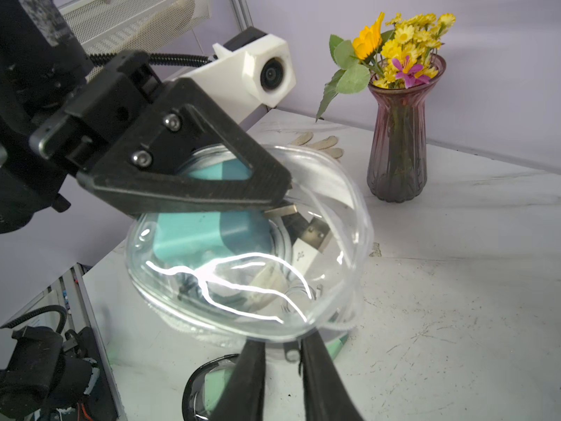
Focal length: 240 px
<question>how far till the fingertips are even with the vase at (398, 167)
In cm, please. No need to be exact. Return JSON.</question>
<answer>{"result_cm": 33}</answer>
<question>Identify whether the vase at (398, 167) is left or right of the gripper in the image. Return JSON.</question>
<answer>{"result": "right"}</answer>
